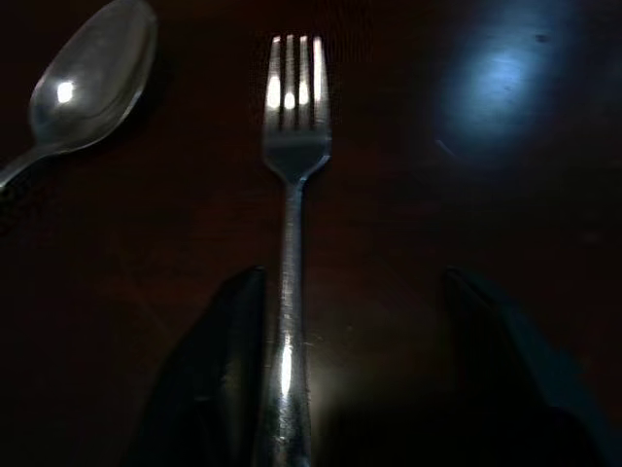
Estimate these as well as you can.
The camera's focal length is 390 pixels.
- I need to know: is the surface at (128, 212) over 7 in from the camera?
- no
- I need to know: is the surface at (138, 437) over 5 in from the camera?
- no
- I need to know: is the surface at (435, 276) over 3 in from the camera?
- yes
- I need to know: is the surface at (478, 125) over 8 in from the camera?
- no
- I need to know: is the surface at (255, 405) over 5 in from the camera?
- no
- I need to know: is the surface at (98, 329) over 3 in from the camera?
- yes
